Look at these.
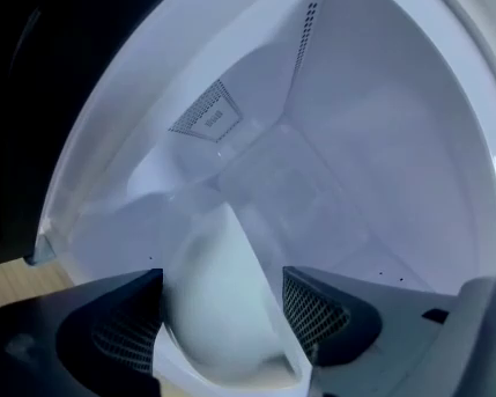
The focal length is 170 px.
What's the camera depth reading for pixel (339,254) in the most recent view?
~11.9 in
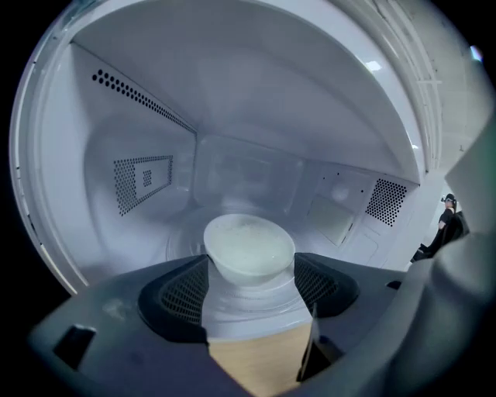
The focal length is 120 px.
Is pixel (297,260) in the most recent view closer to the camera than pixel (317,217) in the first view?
Yes
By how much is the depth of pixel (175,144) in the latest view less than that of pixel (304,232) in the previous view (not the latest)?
5.9 in
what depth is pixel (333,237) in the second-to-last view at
~11.9 in
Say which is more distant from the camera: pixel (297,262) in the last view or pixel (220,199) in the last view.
Pixel (220,199) in the last view
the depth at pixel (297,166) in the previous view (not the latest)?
~11.3 in
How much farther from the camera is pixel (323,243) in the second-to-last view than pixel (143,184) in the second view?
7.7 in
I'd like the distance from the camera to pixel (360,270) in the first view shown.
~10.9 in
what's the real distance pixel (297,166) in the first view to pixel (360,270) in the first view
~8.3 in
